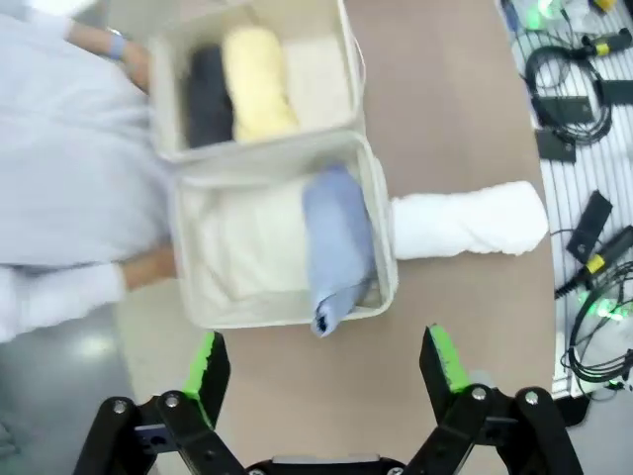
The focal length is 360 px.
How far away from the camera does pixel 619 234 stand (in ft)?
1.87

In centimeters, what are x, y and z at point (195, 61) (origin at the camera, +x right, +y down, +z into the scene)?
(-19.3, -29.0, 50.4)

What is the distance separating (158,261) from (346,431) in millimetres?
439

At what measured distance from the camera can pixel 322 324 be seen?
0.37m

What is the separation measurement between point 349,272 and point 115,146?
0.39 metres

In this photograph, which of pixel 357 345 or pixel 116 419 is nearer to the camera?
pixel 116 419

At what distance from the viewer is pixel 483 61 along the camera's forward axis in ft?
1.62

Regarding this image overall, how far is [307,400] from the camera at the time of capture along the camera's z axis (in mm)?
574

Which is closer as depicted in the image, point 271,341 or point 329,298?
point 329,298

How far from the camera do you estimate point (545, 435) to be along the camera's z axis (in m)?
0.07

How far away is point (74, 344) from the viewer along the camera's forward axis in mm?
1686

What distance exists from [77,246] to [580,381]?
977 mm

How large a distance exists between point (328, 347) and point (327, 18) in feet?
1.71

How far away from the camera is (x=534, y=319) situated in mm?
501

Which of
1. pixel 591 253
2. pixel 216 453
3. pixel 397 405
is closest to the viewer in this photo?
pixel 216 453

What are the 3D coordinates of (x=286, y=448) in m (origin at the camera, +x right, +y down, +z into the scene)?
(-0.054, 0.378, 0.582)

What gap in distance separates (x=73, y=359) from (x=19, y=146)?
1902 millimetres

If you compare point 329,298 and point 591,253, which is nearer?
point 329,298

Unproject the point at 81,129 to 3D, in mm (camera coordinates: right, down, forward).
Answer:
(-330, -159, 412)

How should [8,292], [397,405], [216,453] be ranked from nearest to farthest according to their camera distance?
[216,453]
[8,292]
[397,405]

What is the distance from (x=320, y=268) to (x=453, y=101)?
34.5 cm

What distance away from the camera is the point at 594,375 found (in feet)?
1.49

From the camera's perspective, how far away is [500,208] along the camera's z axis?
0.44m
